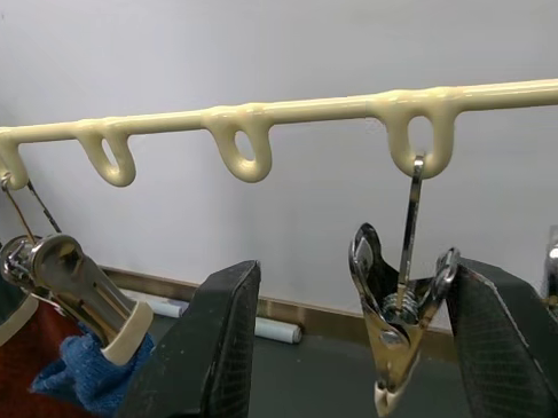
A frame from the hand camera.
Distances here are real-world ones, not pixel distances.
dist point column 181, row 355 to point column 537, row 321 = 56 mm.
Distance (point column 267, row 118, point column 229, row 275) = 49 mm.
far object point column 509, row 355 vs point column 267, row 118 = Point column 267, row 118.
range to point column 229, row 275 = 91 mm.
viewer distance to point column 527, row 293 = 74 mm.
distance from camera to point column 219, row 288 = 85 mm.
depth reading for point column 181, row 355 = 68 mm.
distance camera to point column 537, row 321 = 67 mm.
